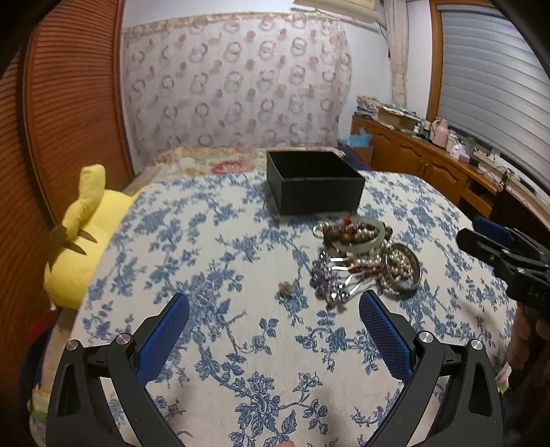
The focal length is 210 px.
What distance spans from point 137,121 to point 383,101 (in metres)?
2.662

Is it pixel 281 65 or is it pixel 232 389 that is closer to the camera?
pixel 232 389

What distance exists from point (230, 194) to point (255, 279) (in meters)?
0.185

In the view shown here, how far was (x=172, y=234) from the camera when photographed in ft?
0.862

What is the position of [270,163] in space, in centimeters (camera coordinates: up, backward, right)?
(11.4, -33.0, -0.8)

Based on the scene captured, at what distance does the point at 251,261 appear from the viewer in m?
0.232

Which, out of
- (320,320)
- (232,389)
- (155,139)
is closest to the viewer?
(232,389)

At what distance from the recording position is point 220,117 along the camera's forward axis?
1.801 m

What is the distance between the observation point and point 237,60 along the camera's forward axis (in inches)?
57.66

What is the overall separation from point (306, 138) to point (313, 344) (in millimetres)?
2262

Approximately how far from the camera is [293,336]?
6.51 inches

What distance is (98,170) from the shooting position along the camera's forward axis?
0.416m

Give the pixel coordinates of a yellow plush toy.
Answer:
[84, 234]

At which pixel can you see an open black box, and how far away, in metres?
[315,182], 0.272 metres

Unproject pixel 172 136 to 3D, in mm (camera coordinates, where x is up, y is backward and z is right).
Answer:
(989, -1794, -1039)

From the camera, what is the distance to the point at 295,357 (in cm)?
15.0

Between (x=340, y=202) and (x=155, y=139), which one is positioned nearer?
(x=340, y=202)

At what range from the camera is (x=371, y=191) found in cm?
37.9

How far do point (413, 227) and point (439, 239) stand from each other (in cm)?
5.2
